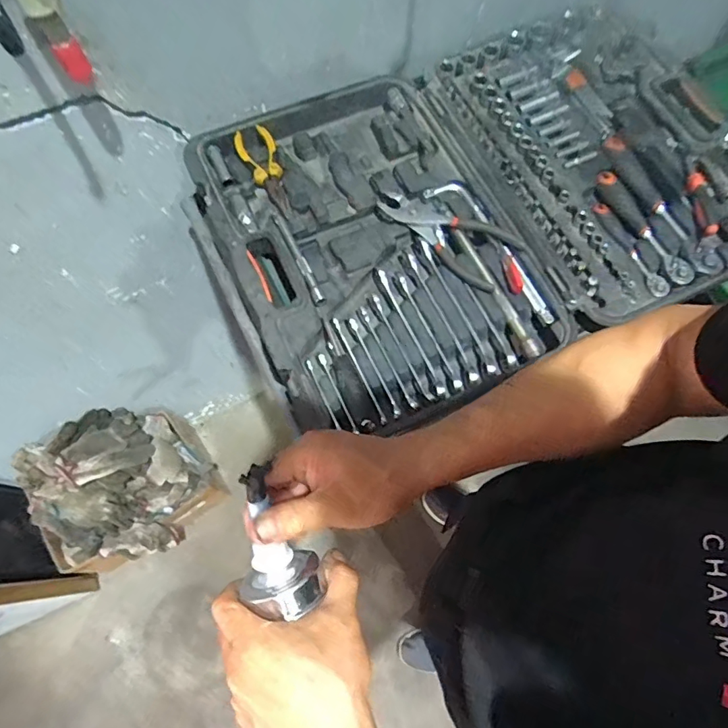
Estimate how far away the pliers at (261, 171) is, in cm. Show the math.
Opposite edges: (238, 130), (286, 208)
True size across the view ≈ 12.6 cm
Size in pixels = √((286 - 238)² + (208 - 130)²) = 92 px
Focal length ≈ 480 px
Depth = focal length × true size / size in pixels = 480 × 12.6 / 92 = 65.7 cm
